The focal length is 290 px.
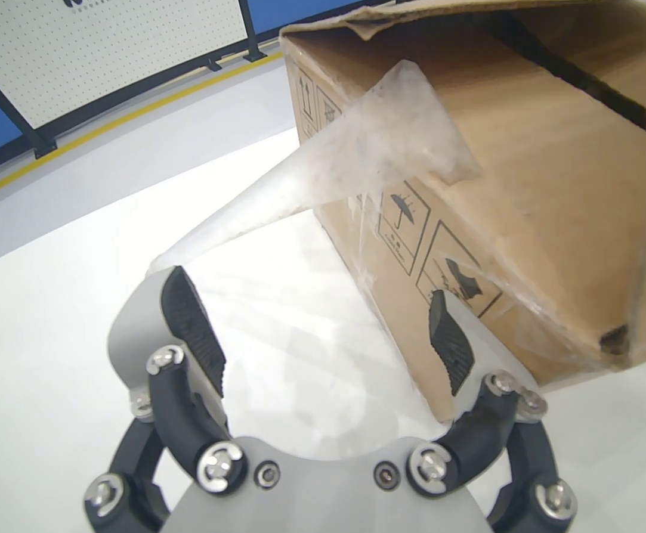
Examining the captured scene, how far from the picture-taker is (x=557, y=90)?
5.37 inches

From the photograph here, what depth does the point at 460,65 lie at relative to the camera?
0.497ft

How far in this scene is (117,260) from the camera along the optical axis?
0.306 meters

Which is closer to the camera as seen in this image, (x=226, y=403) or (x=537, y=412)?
(x=537, y=412)

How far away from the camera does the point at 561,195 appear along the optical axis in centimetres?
9.8

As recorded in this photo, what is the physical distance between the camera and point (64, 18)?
1.369 meters

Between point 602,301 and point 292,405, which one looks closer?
point 602,301

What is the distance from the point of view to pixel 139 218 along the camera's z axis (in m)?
0.338

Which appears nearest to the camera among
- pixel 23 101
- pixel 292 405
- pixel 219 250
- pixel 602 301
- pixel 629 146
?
pixel 602 301

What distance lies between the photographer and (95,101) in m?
1.690

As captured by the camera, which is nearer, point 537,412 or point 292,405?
point 537,412

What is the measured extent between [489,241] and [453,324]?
0.033 m

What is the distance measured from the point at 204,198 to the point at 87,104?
2.054m

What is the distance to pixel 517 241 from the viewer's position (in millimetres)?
89

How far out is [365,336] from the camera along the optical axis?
0.233 metres

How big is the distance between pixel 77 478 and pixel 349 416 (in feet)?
0.686

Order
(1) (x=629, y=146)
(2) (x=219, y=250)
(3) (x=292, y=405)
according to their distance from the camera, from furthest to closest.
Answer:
(2) (x=219, y=250) > (3) (x=292, y=405) > (1) (x=629, y=146)

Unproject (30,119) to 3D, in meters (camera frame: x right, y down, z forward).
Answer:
(-1.667, -0.836, 1.547)

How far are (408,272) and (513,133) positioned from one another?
7.8 centimetres

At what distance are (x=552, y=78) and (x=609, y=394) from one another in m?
0.219

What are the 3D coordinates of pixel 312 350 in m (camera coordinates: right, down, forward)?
(-0.008, 0.069, 0.232)

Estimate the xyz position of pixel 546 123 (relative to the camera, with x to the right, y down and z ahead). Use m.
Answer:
(0.099, -0.064, 0.121)

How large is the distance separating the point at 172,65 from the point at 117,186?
0.984 metres
